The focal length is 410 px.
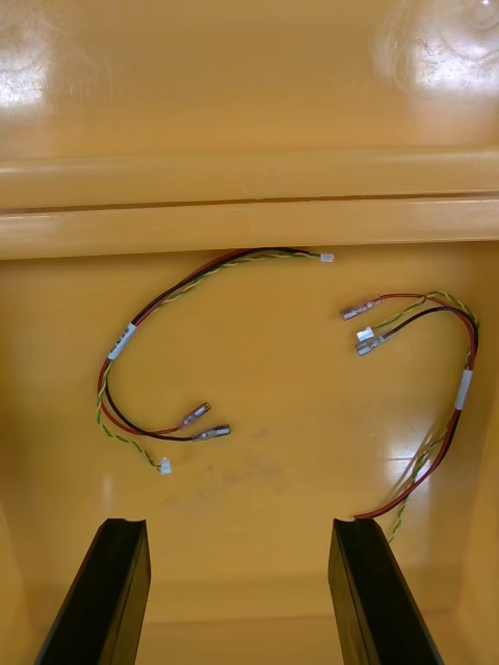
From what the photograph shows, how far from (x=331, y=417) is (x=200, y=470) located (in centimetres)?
8.4

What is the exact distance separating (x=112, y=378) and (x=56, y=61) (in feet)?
0.500

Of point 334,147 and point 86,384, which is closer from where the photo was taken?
point 334,147

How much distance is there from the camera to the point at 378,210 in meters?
0.140

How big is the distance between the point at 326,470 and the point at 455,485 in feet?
0.280

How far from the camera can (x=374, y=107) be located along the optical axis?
0.188 meters

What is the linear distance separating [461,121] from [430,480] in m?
0.204

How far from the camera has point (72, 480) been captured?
246 mm

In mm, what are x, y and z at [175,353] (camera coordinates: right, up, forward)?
(-35, -12, 222)

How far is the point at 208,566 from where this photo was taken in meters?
0.272

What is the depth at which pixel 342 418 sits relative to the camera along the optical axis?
23.9 centimetres

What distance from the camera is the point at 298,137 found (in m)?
0.191

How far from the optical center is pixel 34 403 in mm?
229

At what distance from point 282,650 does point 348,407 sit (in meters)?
0.182

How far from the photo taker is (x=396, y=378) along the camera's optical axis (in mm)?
232

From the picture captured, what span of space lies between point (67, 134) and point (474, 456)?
28.8cm

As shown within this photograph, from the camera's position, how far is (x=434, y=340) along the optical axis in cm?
22.6

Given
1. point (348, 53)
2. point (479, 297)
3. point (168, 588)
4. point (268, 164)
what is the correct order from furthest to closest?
point (168, 588)
point (479, 297)
point (348, 53)
point (268, 164)

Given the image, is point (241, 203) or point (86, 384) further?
point (86, 384)

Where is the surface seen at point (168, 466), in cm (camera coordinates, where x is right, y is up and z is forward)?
(-4.2, -7.9, 24.2)

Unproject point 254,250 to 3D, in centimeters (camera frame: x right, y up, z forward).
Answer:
(0.7, 4.1, 20.6)

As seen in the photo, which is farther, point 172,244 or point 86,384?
point 86,384

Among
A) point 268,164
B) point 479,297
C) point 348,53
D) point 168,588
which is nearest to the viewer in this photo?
point 268,164
